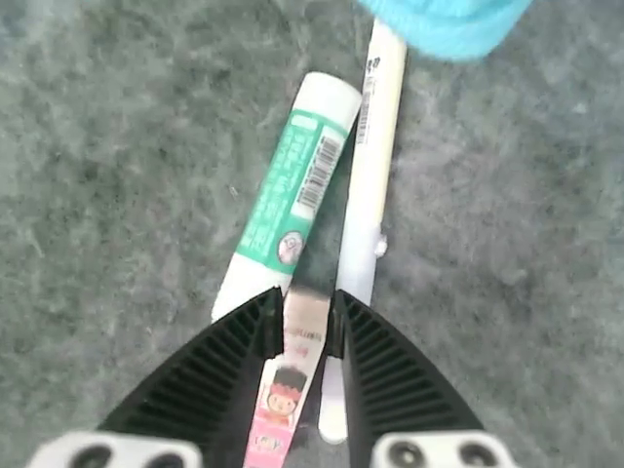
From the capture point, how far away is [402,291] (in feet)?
0.500

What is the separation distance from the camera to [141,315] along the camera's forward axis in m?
0.150

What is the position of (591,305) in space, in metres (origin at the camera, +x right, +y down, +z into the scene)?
(0.095, 0.025, 0.155)

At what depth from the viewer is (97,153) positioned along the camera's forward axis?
14.7 centimetres

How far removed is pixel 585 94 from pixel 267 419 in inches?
5.95

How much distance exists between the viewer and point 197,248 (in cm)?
14.9

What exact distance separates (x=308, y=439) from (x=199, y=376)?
0.076m

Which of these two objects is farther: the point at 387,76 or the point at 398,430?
the point at 387,76

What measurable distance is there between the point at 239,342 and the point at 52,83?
0.110 meters

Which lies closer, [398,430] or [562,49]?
[398,430]

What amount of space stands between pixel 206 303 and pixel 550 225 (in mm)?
122

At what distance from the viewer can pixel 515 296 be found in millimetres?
154

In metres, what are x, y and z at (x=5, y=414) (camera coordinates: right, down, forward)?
(-0.110, 0.063, 0.151)

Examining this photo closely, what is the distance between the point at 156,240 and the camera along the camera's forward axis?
0.489 ft

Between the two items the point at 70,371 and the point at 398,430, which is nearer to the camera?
the point at 398,430

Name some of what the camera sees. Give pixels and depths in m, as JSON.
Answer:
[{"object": "white pen", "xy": [375, 156], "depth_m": 0.140}, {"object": "pink stick", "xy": [281, 390], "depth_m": 0.138}, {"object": "green glue stick", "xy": [292, 190], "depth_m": 0.134}]

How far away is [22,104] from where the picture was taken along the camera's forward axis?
0.146m

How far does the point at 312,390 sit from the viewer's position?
0.153m
